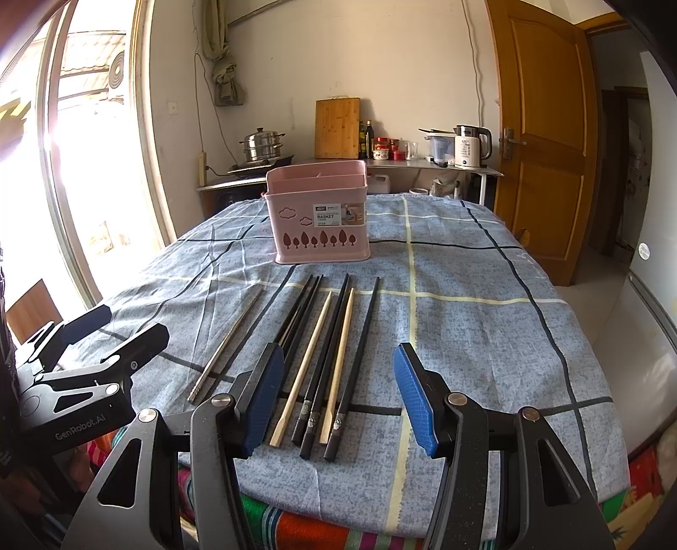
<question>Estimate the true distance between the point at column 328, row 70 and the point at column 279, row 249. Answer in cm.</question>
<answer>168.8 centimetres</answer>
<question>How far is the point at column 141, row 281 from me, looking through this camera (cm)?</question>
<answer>39.1 centimetres</answer>
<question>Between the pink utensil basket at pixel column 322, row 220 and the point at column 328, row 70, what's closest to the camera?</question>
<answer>the pink utensil basket at pixel column 322, row 220</answer>
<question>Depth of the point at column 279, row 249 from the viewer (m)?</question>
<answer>0.393 metres</answer>
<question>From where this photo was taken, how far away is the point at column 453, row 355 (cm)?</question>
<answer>21.7 centimetres</answer>
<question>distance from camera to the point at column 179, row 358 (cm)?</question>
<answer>23.4 centimetres</answer>
